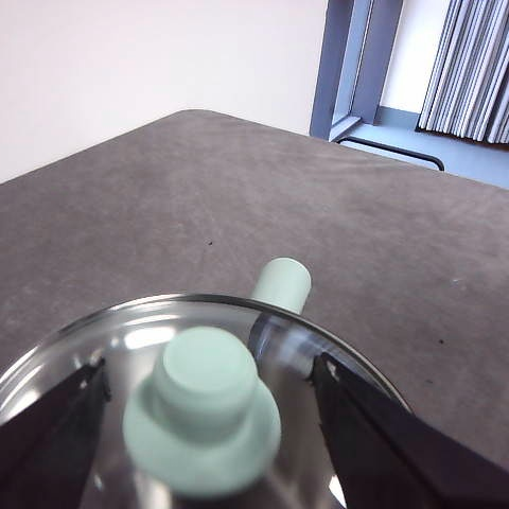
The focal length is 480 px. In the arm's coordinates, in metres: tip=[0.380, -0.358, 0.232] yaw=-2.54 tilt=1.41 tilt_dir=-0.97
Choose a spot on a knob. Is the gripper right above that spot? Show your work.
Knob: pixel (204, 407)
Spot straight below the gripper: (217, 473)
Offset right in the image ≈ -0.004 m
Offset up in the image ≈ 0.007 m
Image right, in the arm's axes = (cos(yaw), sin(yaw)) = (cos(-2.54), sin(-2.54)) = (-0.824, -0.566)
Image up, in the arm's axes = (-sin(yaw), cos(yaw)) = (0.566, -0.824)
Move = offset right · image right + offset up · image up = -0.004 · (-0.824, -0.566) + 0.007 · (0.566, -0.824) = (0.007, -0.004) m
New position = tip + move = (0.380, -0.358) + (0.007, -0.004) = (0.387, -0.362) m
Length of the move = √(0.007² + (-0.004)²) = 0.008 m
Lined up (within 0.02 m)? 0.008 < 0.02, so yes
